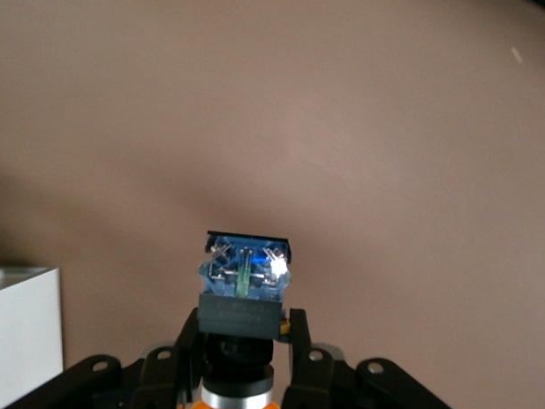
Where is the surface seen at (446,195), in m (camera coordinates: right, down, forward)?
(0.222, -0.011, 0.434)

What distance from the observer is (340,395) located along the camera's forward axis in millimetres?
105

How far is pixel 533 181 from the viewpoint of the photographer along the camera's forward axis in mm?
426

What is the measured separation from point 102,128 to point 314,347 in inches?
17.18

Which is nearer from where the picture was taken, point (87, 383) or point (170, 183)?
point (87, 383)

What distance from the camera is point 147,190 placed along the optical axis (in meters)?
0.457

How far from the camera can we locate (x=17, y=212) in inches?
18.57

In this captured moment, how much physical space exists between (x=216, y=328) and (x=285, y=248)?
0.041 meters

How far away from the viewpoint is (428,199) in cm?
43.6

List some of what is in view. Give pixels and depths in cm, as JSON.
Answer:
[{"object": "button", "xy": [244, 289], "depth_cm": 13.3}]

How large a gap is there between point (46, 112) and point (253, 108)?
0.280 meters

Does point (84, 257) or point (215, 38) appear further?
point (84, 257)

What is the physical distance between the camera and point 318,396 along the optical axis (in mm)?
91

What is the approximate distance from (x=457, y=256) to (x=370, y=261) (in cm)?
11.2

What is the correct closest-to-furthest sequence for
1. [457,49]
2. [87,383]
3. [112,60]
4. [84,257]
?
[87,383] → [457,49] → [112,60] → [84,257]

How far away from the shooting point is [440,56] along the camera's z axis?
1.370 feet

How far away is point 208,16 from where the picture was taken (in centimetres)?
43.0

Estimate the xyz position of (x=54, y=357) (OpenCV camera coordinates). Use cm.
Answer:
(-30.9, 21.7, 48.0)
